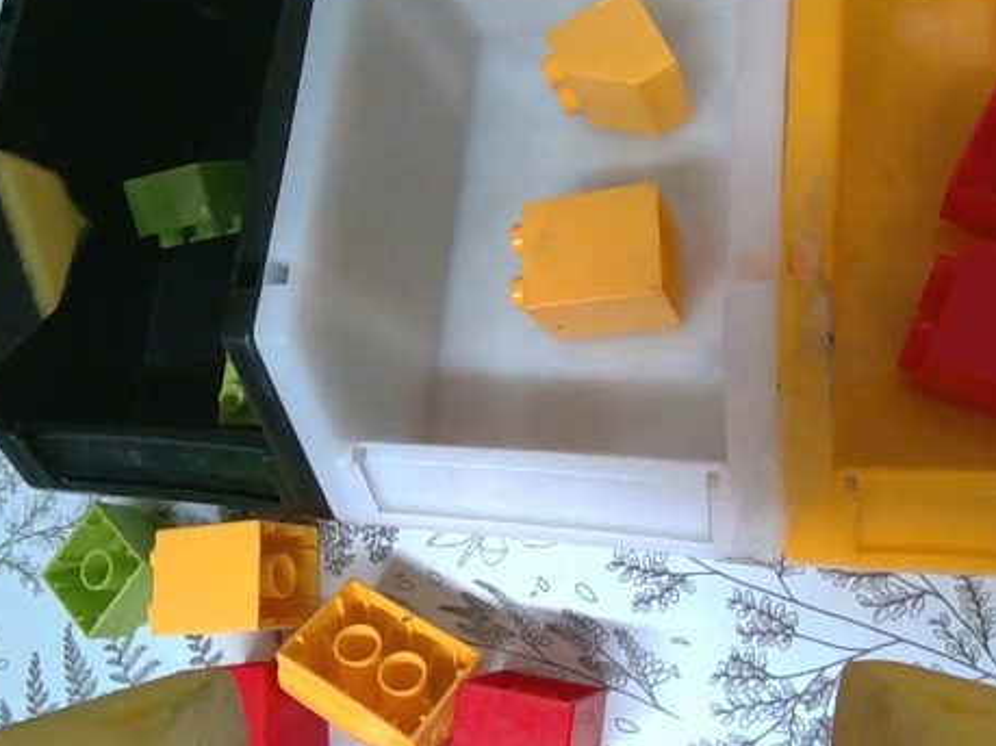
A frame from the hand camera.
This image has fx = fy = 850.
Relative to the orange-yellow brick at (372, 666), the black container at (148, 46) is on the left in the image.
In image terms, the vertical direction the black container at (148, 46) must move to reach the orange-yellow brick at (372, 666) is down.
direction to move the orange-yellow brick at (372, 666) to reach the lime green lego at (96, 573), left or right: left
The way the lime green lego at (96, 573) must go, vertically in the frame, to land at the black container at (148, 46) is up.
